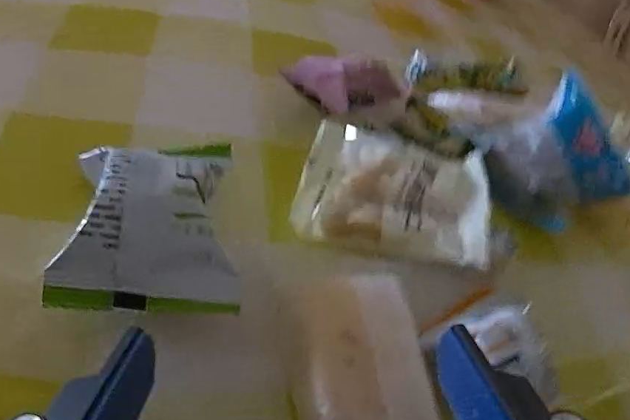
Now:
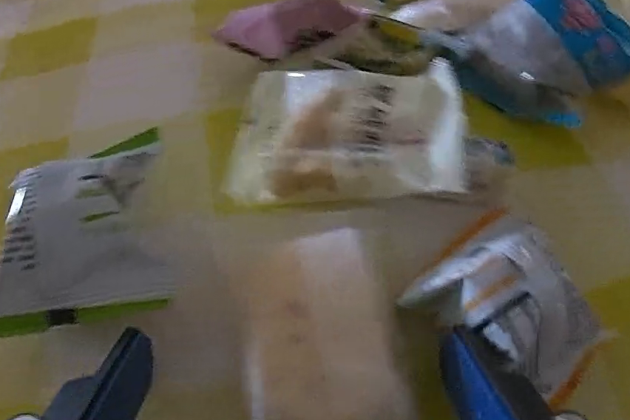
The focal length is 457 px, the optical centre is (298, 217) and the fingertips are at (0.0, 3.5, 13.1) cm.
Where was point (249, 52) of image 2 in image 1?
[312, 97]
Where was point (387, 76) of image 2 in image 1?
[432, 155]
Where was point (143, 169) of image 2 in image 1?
[216, 180]
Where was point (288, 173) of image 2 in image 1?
[344, 218]
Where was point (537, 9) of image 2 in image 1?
[556, 128]
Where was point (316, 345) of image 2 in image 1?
[368, 369]
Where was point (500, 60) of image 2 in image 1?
[510, 163]
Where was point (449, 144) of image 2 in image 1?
[477, 227]
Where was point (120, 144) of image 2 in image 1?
[192, 149]
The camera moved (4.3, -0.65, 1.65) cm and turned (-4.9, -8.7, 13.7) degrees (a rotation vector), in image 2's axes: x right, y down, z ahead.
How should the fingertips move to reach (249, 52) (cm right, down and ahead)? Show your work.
Same point in image 1: (312, 97)
Lens distortion: small
Without the rotation = (312, 97) rotated by (4.9, 8.7, -13.7) degrees = (348, 44)
Shift in x = 348 - 249 = 99 px
Pixels from centre = 348 - 298 = 50 px
Depth = (focal length * move right - pixels from centre * move ahead) / shift = (457 * 4.3 - 50 * 1.65) / 99 = (1965.1 - 82.5) / 99 = 1882.6 / 99 = 19.0 cm
Right of the camera ≈ -2.1 cm
Down from the camera ≈ -7.3 cm
From the fingertips = (right, down, depth) - fingertips = (-2.1, -7.3, 19.0) - (0.0, 3.5, 13.1) = (-2.1, -10.8, 5.9) cm
Between the fingers? no
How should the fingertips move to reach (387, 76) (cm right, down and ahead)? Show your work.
Same point in image 1: (432, 155)
Lens distortion: small
Without the rotation = (432, 155) rotated by (4.9, 8.7, -13.7) degrees = (489, 69)
Shift in x = 489 - 387 = 102 px
Pixels from centre = 489 - 298 = 191 px
Depth = (focal length * move right - pixels from centre * move ahead) / shift = (457 * 4.3 - 191 * 1.65) / 102 = (1965.1 - 315.15) / 102 = 1649.95 / 102 = 16.2 cm
Right of the camera ≈ 3.4 cm
Down from the camera ≈ -5.3 cm
From the fingertips = (right, down, depth) - fingertips = (3.4, -5.3, 16.2) - (0.0, 3.5, 13.1) = (3.4, -8.8, 3.1) cm
Between the fingers? no
